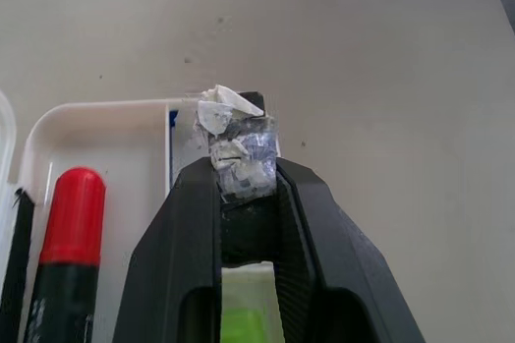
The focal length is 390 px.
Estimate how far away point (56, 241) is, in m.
0.117
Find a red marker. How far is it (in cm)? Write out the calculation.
Pixel: (57, 338)
Edge pixels: (37, 269), (97, 281)
Size in the image = sqrt((97 - 37)^2 + (281 - 269)^2) = 61 px
Actual size ≈ 1.8 cm
Distance from the camera = focal length * actual size / size in the image = 390 * 1.8 / 61 = 11.5 cm
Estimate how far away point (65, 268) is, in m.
0.113
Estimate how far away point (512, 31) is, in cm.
17.0
